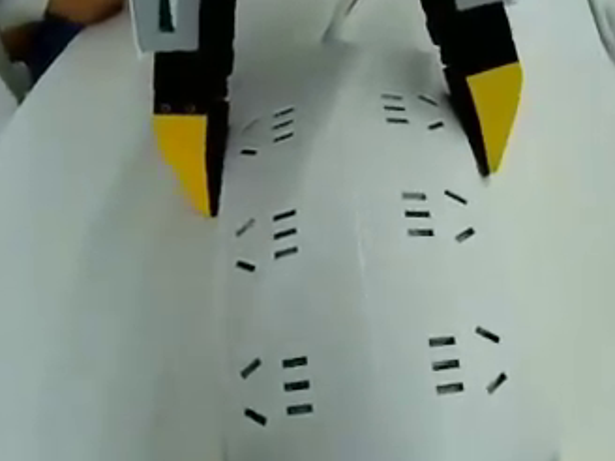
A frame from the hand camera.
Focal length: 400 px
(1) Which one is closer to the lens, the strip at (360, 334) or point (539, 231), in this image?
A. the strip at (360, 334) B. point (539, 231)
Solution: A
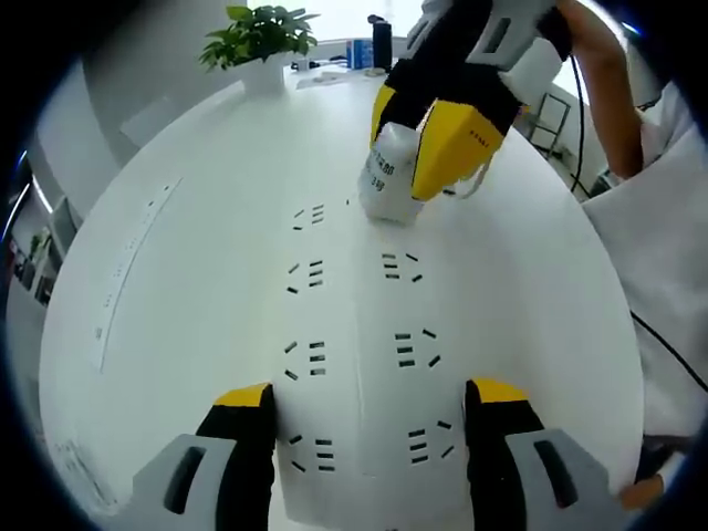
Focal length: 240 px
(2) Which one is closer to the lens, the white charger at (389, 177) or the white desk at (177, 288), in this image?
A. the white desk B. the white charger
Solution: B
